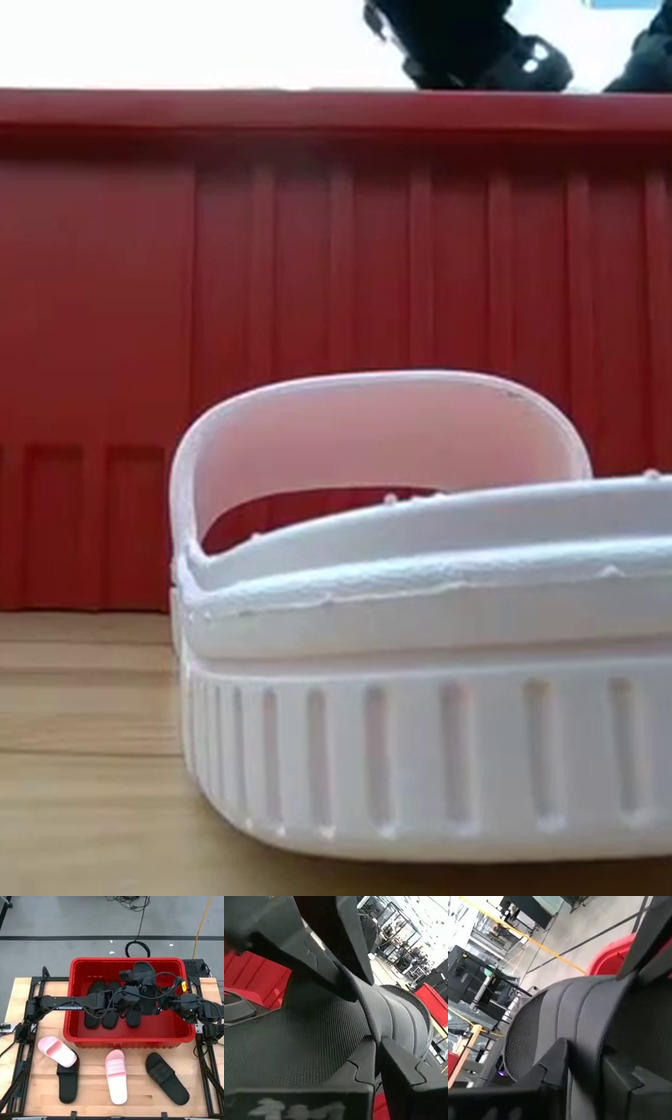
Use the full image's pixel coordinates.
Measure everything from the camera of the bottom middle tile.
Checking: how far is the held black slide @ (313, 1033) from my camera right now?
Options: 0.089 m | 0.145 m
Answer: 0.145 m
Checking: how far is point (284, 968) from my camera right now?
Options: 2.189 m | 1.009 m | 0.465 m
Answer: 0.465 m
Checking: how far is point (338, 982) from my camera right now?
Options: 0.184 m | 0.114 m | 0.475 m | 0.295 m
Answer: 0.114 m
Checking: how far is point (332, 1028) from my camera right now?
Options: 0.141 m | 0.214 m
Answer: 0.141 m
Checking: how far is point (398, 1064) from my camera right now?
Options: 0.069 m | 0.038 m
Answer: 0.069 m
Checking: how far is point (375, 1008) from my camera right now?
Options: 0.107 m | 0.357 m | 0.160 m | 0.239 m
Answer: 0.107 m
